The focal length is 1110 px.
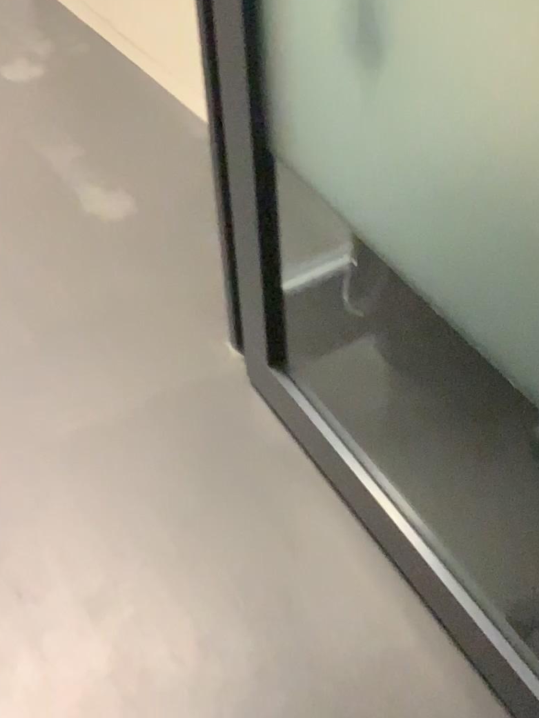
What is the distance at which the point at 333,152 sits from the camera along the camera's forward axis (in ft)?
4.43

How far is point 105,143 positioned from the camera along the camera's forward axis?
2.56m

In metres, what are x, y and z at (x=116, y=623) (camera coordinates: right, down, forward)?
(-0.22, 0.37, 1.58)

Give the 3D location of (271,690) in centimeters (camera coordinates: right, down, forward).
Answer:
(0, 44, 149)

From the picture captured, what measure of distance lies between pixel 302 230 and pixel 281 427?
541 millimetres

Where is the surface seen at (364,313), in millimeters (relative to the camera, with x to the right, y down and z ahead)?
(160, -76, 1850)

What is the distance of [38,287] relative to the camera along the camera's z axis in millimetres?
2162

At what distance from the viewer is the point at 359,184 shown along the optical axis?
1320 millimetres

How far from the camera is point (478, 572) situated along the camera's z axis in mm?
1588

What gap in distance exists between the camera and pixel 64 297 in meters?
2.13

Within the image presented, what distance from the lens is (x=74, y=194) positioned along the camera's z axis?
2403 mm

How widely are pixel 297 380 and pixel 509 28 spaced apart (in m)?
1.01

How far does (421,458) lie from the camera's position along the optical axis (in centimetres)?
179

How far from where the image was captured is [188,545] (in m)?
1.68
